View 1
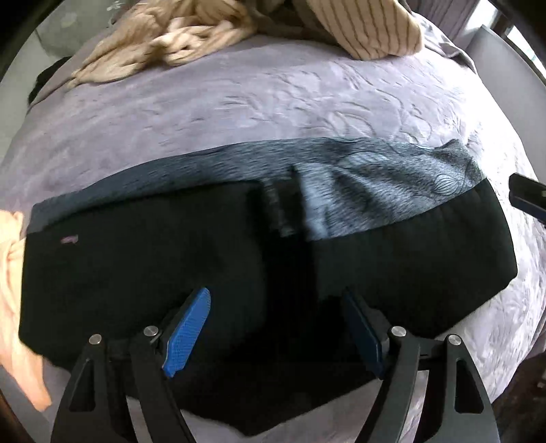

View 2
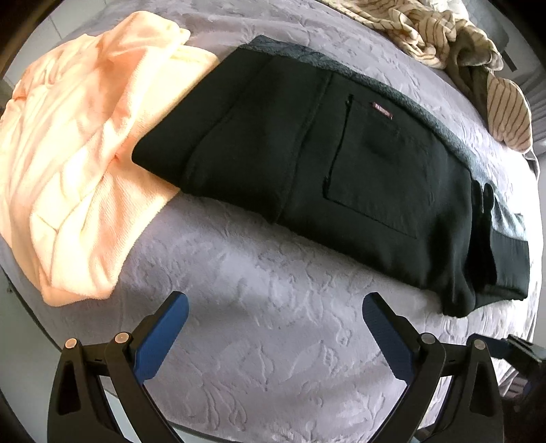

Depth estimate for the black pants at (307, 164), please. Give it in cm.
Around 13.2 cm
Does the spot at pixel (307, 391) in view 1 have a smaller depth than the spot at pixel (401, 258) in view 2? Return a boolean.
True
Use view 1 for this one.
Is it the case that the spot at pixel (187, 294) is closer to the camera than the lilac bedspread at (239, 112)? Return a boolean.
True
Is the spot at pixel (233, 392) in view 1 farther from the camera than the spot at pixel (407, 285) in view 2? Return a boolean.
False
